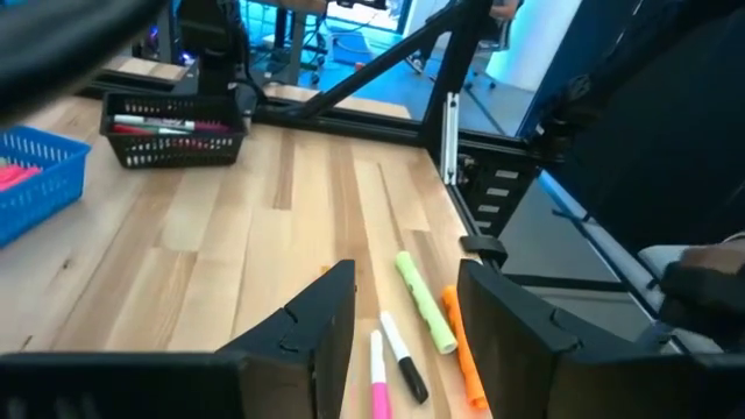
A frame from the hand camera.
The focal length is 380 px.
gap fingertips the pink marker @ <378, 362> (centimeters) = 23
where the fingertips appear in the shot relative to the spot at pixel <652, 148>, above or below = below
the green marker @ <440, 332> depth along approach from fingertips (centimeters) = 19
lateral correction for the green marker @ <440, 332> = right
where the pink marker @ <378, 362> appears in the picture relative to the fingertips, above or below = below
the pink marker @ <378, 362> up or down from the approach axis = down
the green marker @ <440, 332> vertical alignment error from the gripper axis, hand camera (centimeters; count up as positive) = -16
